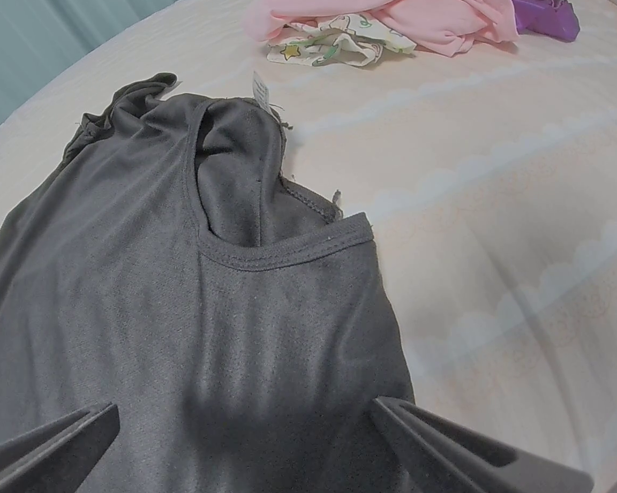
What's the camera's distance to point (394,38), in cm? 21.3
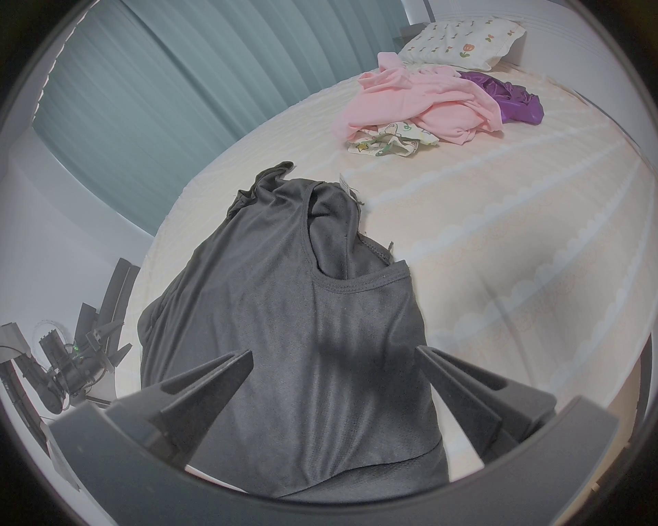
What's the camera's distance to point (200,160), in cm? 123.0
